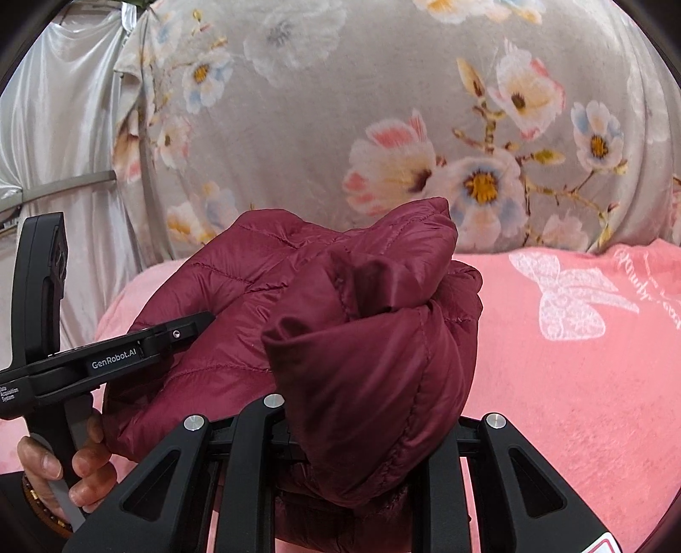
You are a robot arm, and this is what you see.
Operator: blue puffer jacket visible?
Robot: No.
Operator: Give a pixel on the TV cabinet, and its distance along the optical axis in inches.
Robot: This photo doesn't show any TV cabinet.
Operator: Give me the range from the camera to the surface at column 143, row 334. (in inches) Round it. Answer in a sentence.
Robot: Along the camera's viewing axis, the surface at column 143, row 334 is 4 in out.
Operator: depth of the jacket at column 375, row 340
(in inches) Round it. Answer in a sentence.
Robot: The camera is separated from the jacket at column 375, row 340 by 2 in.
